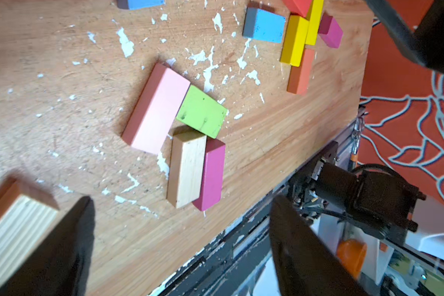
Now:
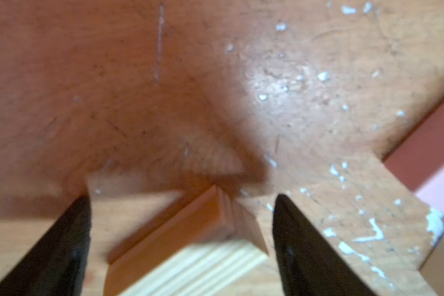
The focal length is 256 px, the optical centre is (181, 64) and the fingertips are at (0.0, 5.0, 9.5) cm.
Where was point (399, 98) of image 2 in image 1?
[117, 101]
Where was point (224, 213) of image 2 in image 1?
[24, 191]
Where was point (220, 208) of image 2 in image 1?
[20, 191]
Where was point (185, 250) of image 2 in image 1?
[6, 214]
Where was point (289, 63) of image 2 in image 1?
[50, 93]
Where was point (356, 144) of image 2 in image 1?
[103, 130]
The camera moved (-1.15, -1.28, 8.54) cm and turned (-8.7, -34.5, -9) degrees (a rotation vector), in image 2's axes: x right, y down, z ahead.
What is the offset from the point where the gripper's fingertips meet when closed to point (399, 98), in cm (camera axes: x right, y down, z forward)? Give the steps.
Same point in image 1: (117, 101)
Lens distortion: small
Corrected for the turn = (117, 101) rotated by (8.7, 34.5, 9) degrees = (274, 63)
Parallax in x = 274 - 399 = -125 px
Pixels from centre = 274 - 181 = 93 px
Depth = (focal length * move right - pixels from centre * move ahead) / parallax = (256 * (-1.15) - 93 * 8.54) / (-125) = (-294.4 - 794.22) / (-125) = -1088.62 / (-125) = 8.7 cm
Right of the camera = (x - centre x) * depth / focal length = (399 - 181) * 8.7 / 256 = 7.4 cm
Down from the camera = (y - centre y) * depth / focal length = (98 - 64) * 8.7 / 256 = 1.2 cm
Offset = (right, down, depth) - fingertips = (7.4, 1.2, 8.7) - (0.0, 5.0, 9.5) = (7.4, -3.8, -0.8) cm
Would the fingertips close on that exact spot? no
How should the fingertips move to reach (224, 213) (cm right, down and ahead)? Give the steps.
Same point in image 1: (24, 191)
Lens distortion: small
Corrected for the turn = (24, 191) rotated by (8.7, 34.5, 9) degrees = (186, 120)
Parallax in y = 120 - 213 = -93 px
Pixels from centre = 120 - 64 = 56 px
Depth = (focal length * move down - pixels from centre * move ahead) / parallax = (256 * (-1.28) - 56 * 8.54) / (-93) = (-327.68 - 478.24) / (-93) = -805.92 / (-93) = 8.7 cm
Right of the camera ~ 1.5 cm
Down from the camera ~ 4.8 cm
Offset = (right, down, depth) - fingertips = (1.5, 4.8, 8.7) - (0.0, 5.0, 9.5) = (1.5, -0.2, -0.8) cm
Would the fingertips close on that exact spot? yes
